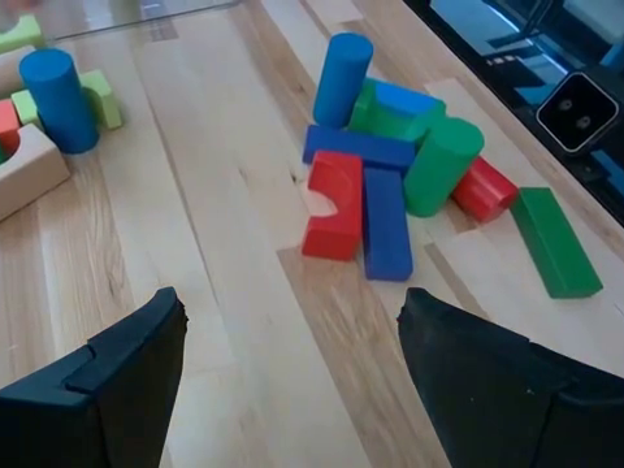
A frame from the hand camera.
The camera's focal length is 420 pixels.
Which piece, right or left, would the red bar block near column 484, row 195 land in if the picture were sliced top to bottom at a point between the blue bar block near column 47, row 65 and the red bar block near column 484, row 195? right
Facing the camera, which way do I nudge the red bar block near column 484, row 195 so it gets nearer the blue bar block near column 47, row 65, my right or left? right
